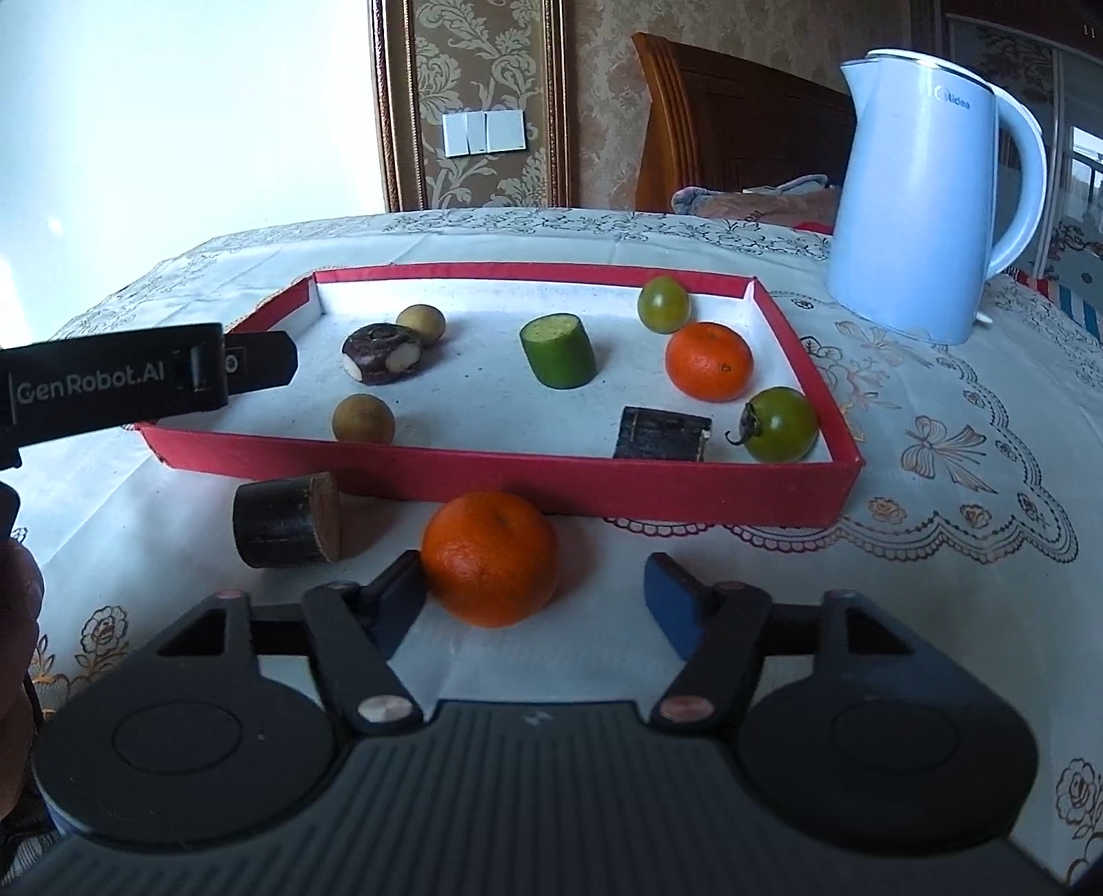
The tangerine at x=488, y=546 has a width of 3.5 cm.
The shallow red-walled cardboard tray at x=806, y=493 and the blue kettle at x=917, y=250 are 28.9 cm apart.
